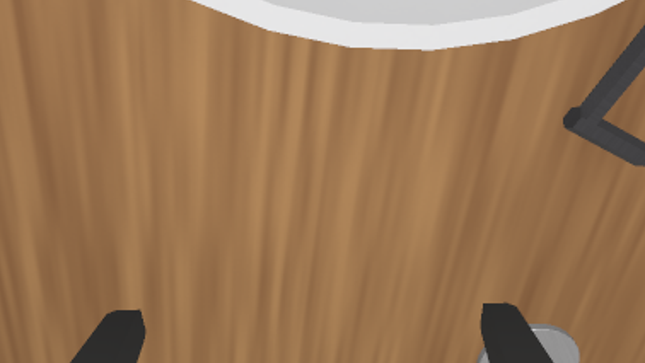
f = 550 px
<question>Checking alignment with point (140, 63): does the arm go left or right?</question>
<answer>left</answer>
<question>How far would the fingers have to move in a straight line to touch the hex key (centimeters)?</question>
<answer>8.0 cm</answer>
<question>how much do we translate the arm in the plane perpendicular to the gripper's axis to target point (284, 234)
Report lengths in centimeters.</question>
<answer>0.6 cm to the left, then 1.2 cm up</answer>
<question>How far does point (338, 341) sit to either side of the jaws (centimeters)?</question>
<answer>0.6 cm to the right</answer>
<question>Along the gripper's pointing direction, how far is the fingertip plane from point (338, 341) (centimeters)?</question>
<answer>1.1 cm</answer>
